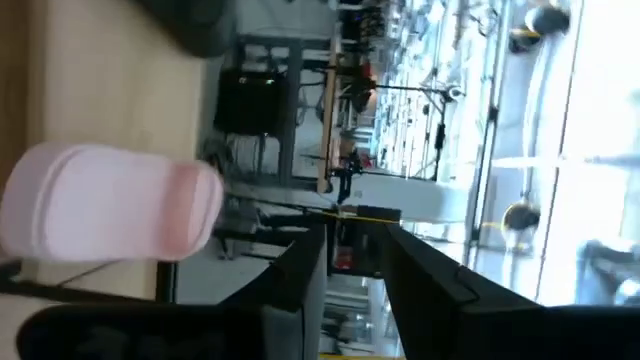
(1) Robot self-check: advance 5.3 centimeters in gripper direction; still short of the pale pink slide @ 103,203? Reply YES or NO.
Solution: YES.
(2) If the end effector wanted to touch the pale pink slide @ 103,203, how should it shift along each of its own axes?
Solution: Go 16.1 centimeters left, 3.6 centimeters down and 10.5 centimeters forward.
